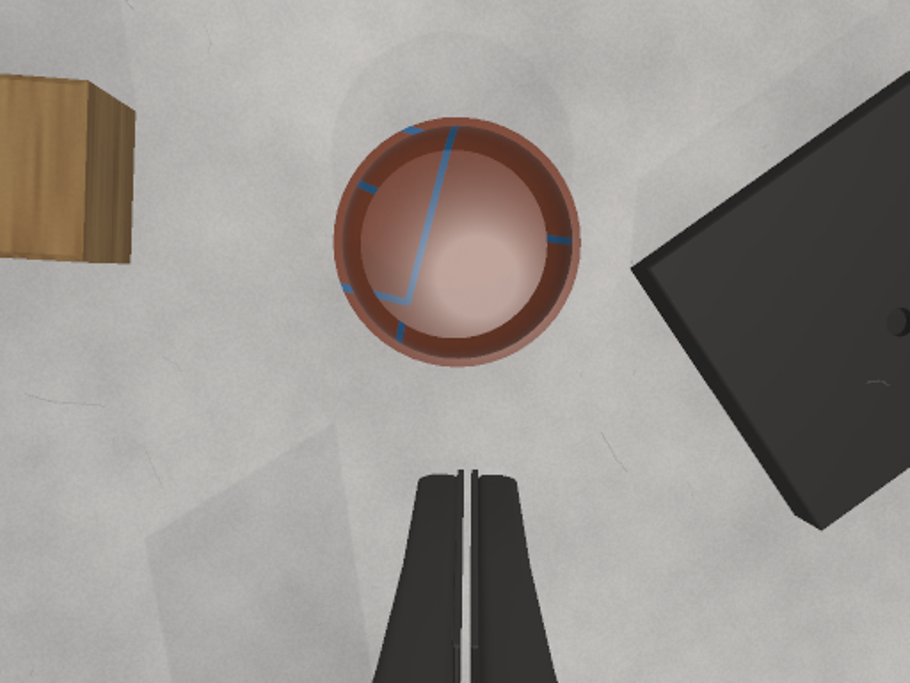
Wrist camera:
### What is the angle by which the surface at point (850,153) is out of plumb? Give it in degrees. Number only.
90

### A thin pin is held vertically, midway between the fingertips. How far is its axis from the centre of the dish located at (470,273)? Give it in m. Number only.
0.04

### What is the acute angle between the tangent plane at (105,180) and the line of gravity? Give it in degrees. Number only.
0

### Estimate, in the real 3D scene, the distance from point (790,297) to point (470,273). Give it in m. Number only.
0.08

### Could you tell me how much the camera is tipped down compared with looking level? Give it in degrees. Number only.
83

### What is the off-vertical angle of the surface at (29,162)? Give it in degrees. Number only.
90

